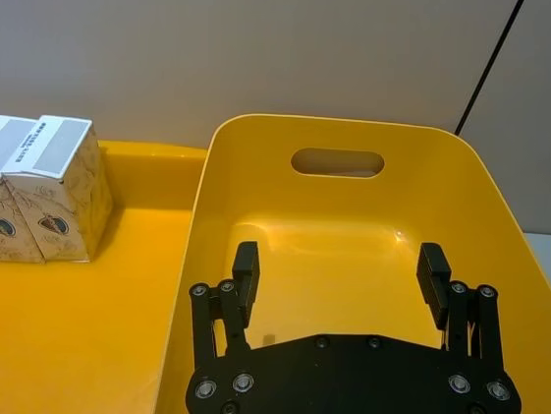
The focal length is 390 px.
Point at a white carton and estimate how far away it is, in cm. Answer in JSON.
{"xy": [55, 178], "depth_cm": 24.7}
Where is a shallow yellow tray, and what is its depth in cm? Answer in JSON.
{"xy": [83, 330], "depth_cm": 28.0}
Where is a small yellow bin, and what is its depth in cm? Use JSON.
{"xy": [339, 236], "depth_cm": 37.4}
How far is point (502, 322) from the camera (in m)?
0.257
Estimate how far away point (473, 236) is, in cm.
30.0
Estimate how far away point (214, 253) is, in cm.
29.4
